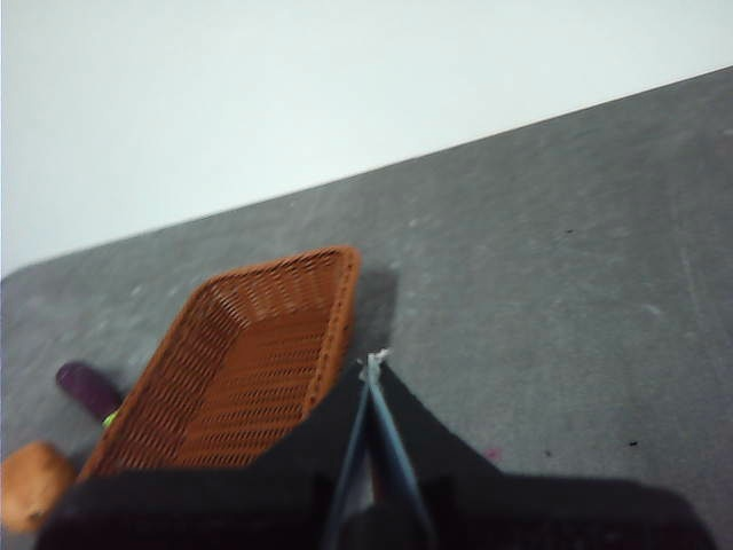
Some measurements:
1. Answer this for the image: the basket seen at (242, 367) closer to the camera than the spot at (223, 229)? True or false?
true
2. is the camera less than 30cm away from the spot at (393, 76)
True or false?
false
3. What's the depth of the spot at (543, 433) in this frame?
about 35.3cm
